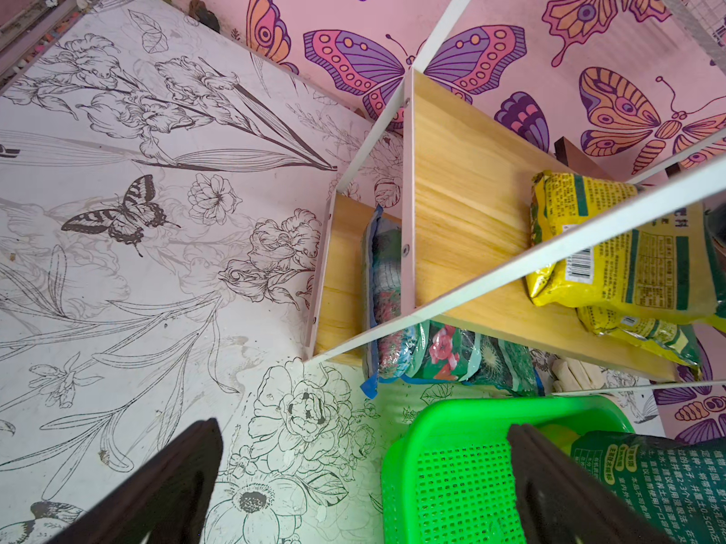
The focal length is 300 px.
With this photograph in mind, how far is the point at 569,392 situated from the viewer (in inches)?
19.50

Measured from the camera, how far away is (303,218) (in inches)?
15.63

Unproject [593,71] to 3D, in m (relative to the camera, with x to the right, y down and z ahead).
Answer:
(0.338, -0.275, 0.442)

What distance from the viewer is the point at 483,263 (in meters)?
0.20

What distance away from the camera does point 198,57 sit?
40.9cm

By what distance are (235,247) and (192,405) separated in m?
0.15

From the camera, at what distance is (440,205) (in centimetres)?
19.8

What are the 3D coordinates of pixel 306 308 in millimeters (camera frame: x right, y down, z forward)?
(-67, 40, 357)

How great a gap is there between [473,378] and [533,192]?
0.19 meters

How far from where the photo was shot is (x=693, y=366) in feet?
0.85

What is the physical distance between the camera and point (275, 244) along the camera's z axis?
36.8cm

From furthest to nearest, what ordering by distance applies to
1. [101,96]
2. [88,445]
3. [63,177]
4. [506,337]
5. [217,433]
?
[101,96]
[63,177]
[88,445]
[506,337]
[217,433]

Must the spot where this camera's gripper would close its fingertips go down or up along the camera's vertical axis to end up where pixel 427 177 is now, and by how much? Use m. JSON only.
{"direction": "up", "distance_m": 0.108}

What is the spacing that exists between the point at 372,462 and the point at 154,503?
1.015 feet

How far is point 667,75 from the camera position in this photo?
0.44 meters

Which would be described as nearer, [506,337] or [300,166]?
[506,337]

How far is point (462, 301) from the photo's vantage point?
5.66 inches

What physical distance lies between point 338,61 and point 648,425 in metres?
0.84

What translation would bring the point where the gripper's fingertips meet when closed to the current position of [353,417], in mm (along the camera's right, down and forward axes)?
(-11, 101, 244)

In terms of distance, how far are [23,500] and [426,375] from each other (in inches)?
12.40

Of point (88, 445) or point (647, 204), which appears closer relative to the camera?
point (647, 204)

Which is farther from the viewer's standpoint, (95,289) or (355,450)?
(355,450)

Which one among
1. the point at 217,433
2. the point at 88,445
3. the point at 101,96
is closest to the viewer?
the point at 217,433

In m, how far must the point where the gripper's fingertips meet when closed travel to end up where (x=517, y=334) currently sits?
0.14

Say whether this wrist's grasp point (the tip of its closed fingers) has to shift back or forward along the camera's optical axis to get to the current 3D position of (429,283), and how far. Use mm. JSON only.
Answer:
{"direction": "forward", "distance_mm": 75}

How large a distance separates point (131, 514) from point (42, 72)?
0.45 m

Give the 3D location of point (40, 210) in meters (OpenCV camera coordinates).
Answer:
(-0.291, -0.052, 0.275)
